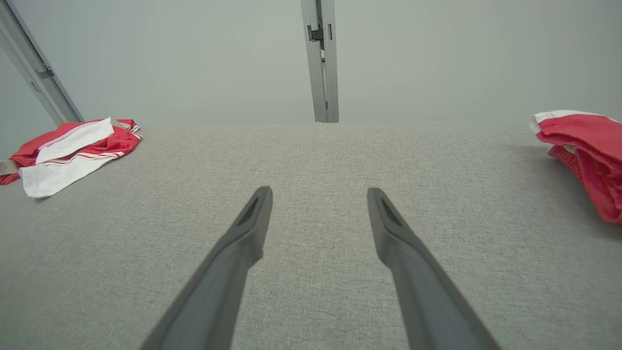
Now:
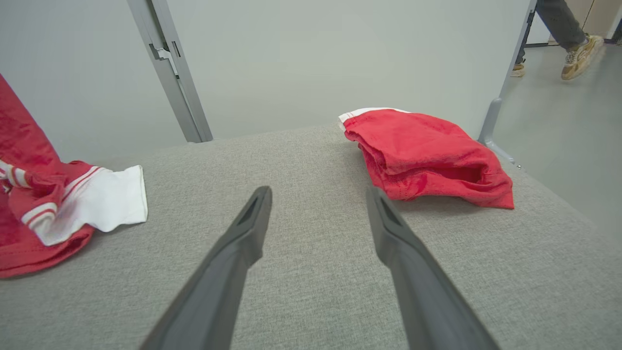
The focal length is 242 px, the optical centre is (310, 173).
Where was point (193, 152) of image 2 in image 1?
[348, 131]
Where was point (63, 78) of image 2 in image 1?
[230, 52]
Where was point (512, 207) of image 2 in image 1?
out of view
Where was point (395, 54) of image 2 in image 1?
[573, 53]
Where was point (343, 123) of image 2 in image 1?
[538, 123]
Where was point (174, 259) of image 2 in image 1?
[362, 225]
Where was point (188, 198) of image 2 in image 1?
[360, 172]
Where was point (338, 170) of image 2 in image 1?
[526, 175]
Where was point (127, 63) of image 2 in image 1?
[284, 43]
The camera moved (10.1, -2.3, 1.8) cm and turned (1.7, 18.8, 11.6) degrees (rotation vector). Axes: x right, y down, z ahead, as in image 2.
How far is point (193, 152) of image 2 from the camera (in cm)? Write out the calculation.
In image 1: (348, 131)
Lens distortion: small
Corrected for the turn = (348, 131) rotated by (-1.7, -18.8, -11.6) degrees = (260, 139)
Parallax in x = 260 - 193 = 67 px
Pixels from centre = 260 - 310 = -50 px
Depth = (focal length × move right - pixels from centre × move ahead) / parallax = (242 × 10.1 - (-50) × 1.8) / 67 = (2444.2 - (-90)) / 67 = 2534.2 / 67 = 37.8 cm
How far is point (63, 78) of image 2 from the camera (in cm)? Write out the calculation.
In image 1: (230, 52)
Lens distortion: too large to triangulate
Depth ≈ 55.6 cm
